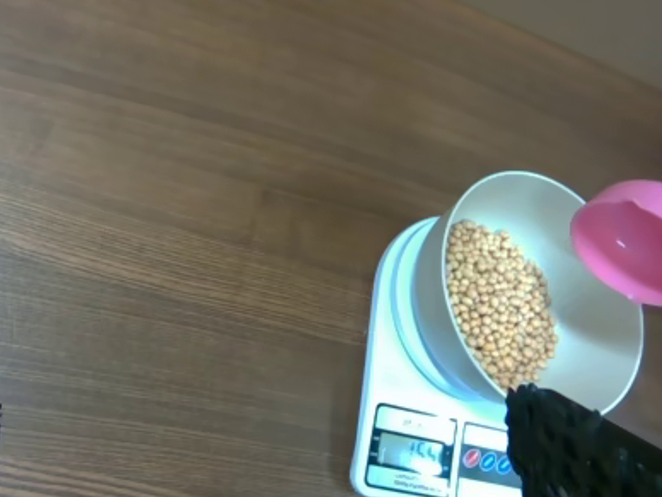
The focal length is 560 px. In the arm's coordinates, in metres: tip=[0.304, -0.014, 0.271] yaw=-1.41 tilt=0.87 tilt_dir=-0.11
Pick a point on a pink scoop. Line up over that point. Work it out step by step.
Pink scoop: pixel (649, 241)
Going straight down, the gripper lands at: (126, 424)
Gap right in the picture ≈ 0.257 m
Gap up in the picture ≈ 0.095 m
Picture right, in the arm's axes = (cos(yaw), sin(yaw)) = (cos(-1.41), sin(-1.41)) = (0.160, -0.987)
Picture up, in the arm's axes = (-sin(yaw), cos(yaw)) = (0.987, 0.160)
Move = gap right × picture right + gap up × picture up = 0.257 × (0.160, -0.987) + 0.095 × (0.987, 0.160) = (0.135, -0.238) m
Goal = tip + move = (0.304, -0.014) + (0.135, -0.238) = (0.439, -0.252) m
Length of the move = √(0.135² + (-0.238)²) = 0.274 m
Lined up to begin with (within 0.02 m)? 0.274 ≥ 0.02, so no
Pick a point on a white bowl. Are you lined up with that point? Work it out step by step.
White bowl: pixel (521, 204)
Going straight down, the gripper lands at: (126, 424)
Gap right in the picture ≈ 0.269 m
Gap up in the picture ≈ 0.158 m
Picture right, in the arm's axes = (cos(yaw), sin(yaw)) = (cos(-1.41), sin(-1.41)) = (0.160, -0.987)
Picture up, in the arm's axes = (-sin(yaw), cos(yaw)) = (0.987, 0.160)
Move = gap right × picture right + gap up × picture up = 0.269 × (0.160, -0.987) + 0.158 × (0.987, 0.160) = (0.199, -0.240) m
Goal = tip + move = (0.304, -0.014) + (0.199, -0.240) = (0.503, -0.254) m
Length of the move = √(0.199² + (-0.240)²) = 0.312 m
Lined up (within 0.02 m)? 0.312 ≥ 0.02, so no
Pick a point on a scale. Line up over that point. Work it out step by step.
Scale: pixel (429, 461)
Going straight down, the gripper lands at: (126, 424)
Gap right in the picture ≈ 0.208 m
Gap up in the picture ≈ -0.023 m
Picture right, in the arm's axes = (cos(yaw), sin(yaw)) = (cos(-1.41), sin(-1.41)) = (0.160, -0.987)
Picture up, in the arm's axes = (-sin(yaw), cos(yaw)) = (0.987, 0.160)
Move = gap right × picture right + gap up × picture up = 0.208 × (0.160, -0.987) + (-0.023) × (0.987, 0.160) = (0.011, -0.209) m
Goal = tip + move = (0.304, -0.014) + (0.011, -0.209) = (0.315, -0.223) m
Length of the move = √(0.011² + (-0.209)²) = 0.209 m
Lined up to begin with (within 0.02 m)? 0.209 ≥ 0.02, so no
